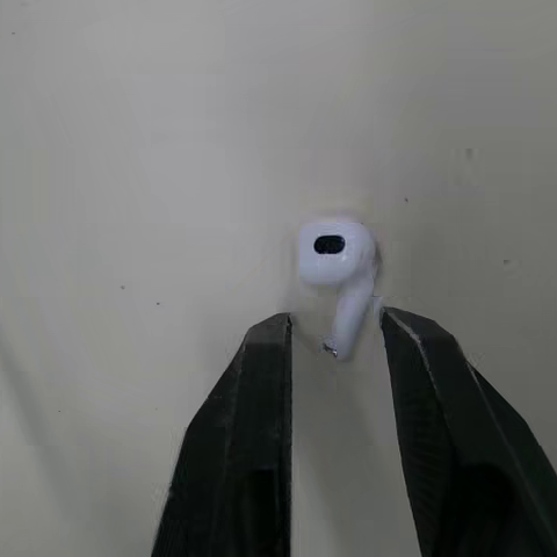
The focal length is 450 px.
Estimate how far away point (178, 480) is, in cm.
6.1
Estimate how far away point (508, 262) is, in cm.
9.8
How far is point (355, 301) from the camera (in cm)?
10.0
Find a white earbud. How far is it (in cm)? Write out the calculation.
Location: (337, 248)
Edges: (337, 221), (337, 357)
Span in pixels = 357 - 221 = 136 px
True span ≈ 3.1 cm
Depth = focal length × true span / span in pixels = 450 × 3.1 / 136 = 10.3 cm
